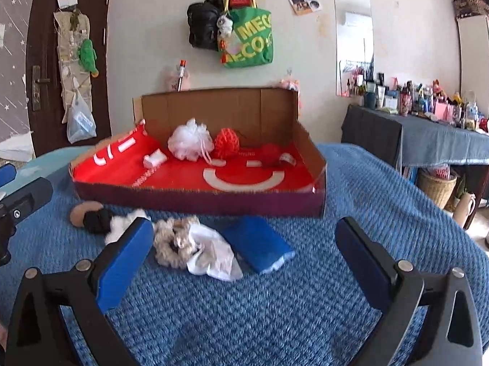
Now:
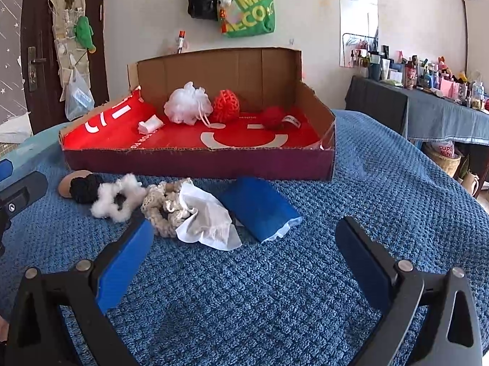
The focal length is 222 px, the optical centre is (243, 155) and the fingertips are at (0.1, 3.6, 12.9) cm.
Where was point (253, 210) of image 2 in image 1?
[252, 246]
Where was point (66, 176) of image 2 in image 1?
[77, 206]
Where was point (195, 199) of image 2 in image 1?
[202, 237]
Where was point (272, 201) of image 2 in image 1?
[269, 238]
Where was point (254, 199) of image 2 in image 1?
[254, 235]
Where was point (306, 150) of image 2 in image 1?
[300, 193]
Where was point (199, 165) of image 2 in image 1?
[203, 204]
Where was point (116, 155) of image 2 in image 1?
[126, 192]
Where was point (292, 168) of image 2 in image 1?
[287, 208]
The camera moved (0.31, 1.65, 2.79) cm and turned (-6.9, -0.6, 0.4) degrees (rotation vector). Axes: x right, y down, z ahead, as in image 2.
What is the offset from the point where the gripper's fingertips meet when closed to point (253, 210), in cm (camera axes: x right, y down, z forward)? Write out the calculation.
In image 1: (252, 246)
Lens distortion: small
Corrected for the turn = (252, 246) rotated by (6.9, 0.6, -0.4) degrees = (254, 216)
Disparity in y = 216 − 210 = 6 px, too small to triangulate
Estimated depth ≈ 17.8 cm
Right of the camera = (x − centre x) × depth ÷ focal length = (253 − 243) × 17.8 ÷ 222 = 0.8 cm
Down from the camera = (y − centre y) × depth ÷ focal length = (210 − 155) × 17.8 ÷ 222 = 4.4 cm
Offset = (right, down, depth) − fingertips = (0.8, 4.4, 17.8) − (0.1, 3.6, 12.9) = (0.7, 0.8, 4.9) cm
Between the fingers? no
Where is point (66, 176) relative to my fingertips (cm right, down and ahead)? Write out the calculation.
In image 1: (77, 206)
Lens distortion: too large to triangulate
Estimated depth ≈ 22.3 cm
Right of the camera ≈ -23.5 cm
Down from the camera ≈ 2.8 cm
Offset = (right, down, depth) − fingertips = (-23.5, 2.8, 22.3) − (0.1, 3.6, 12.9) = (-23.6, -0.8, 9.4) cm
Between the fingers? no
